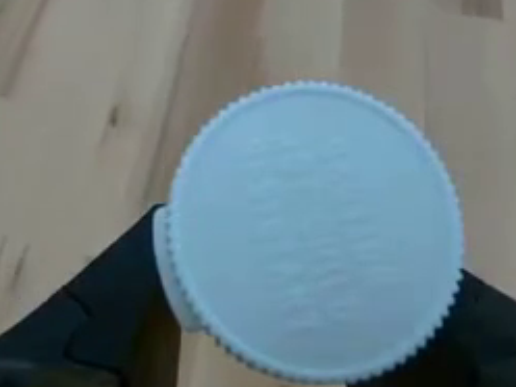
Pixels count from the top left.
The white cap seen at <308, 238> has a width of 2.8 cm.
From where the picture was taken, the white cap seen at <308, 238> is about 6.1 cm away.
